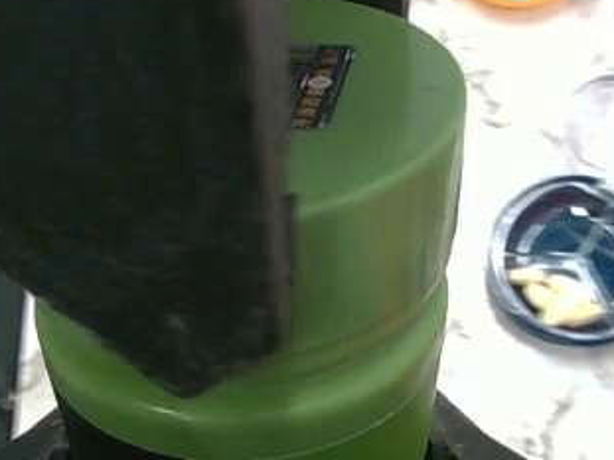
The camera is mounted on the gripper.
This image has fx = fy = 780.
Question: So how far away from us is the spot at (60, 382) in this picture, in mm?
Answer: 80 mm

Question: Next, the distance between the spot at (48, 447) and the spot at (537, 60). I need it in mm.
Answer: 325 mm

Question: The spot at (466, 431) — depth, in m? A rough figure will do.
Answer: 0.11 m

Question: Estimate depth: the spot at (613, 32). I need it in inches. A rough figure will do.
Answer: 15 in

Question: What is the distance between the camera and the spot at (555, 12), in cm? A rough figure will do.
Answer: 38 cm

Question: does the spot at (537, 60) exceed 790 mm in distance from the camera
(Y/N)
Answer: N

